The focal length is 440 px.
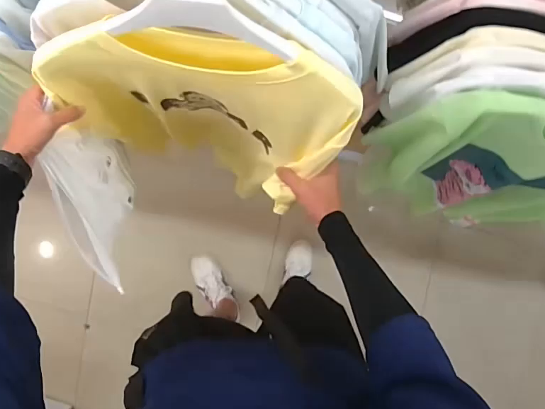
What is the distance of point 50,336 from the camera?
1426 millimetres

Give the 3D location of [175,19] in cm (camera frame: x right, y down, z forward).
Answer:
(-8.6, -17.7, 38.0)

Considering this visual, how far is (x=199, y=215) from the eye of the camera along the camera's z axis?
4.933ft

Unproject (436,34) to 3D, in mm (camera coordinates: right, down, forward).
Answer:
(244, -247, 567)

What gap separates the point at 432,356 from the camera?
1.413ft

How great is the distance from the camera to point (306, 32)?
43.9 cm

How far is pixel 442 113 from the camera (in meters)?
0.53

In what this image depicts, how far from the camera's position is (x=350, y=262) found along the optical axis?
0.55 meters

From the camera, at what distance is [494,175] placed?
0.69 metres

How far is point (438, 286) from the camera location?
152.7 cm

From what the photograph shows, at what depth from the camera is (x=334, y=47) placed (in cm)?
46.6

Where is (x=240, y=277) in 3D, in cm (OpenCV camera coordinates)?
(-10.7, 24.8, 146.5)
